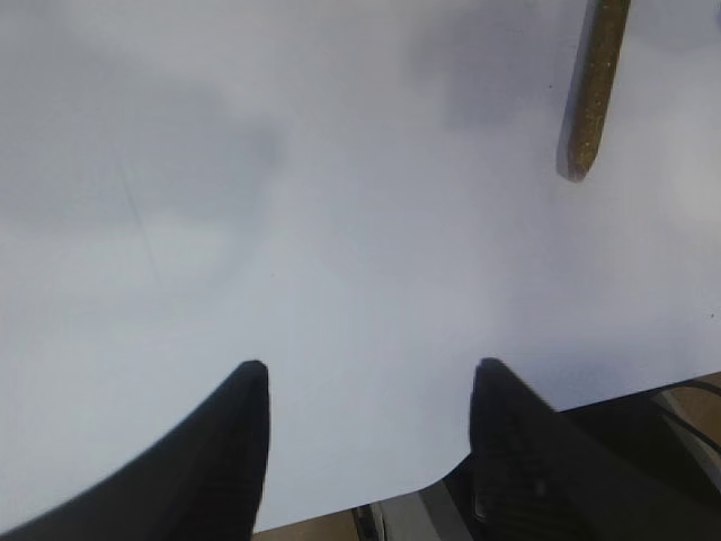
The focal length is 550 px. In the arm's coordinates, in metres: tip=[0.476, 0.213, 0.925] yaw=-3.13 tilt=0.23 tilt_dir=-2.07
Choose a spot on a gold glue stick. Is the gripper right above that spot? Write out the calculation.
Gold glue stick: pixel (595, 90)
Spot straight below the gripper: (330, 263)
Gap right in the image ≈ 0.124 m
Gap up in the image ≈ 0.084 m
Image right, in the arm's axes = (cos(yaw), sin(yaw)) = (cos(-3.13), sin(-3.13)) = (-1.000, -0.012)
Image up, in the arm's axes = (-sin(yaw), cos(yaw)) = (0.012, -1.000)
Move = gap right × image right + gap up × image up = 0.124 × (-1.000, -0.012) + 0.084 × (0.012, -1.000) = (-0.123, -0.085) m
New position = tip + move = (0.476, 0.213) + (-0.123, -0.085) = (0.353, 0.128) m
Length of the move = √((-0.123)² + (-0.085)²) = 0.150 m
Lined up (within 0.02 m)? 0.150 ≥ 0.02, so no
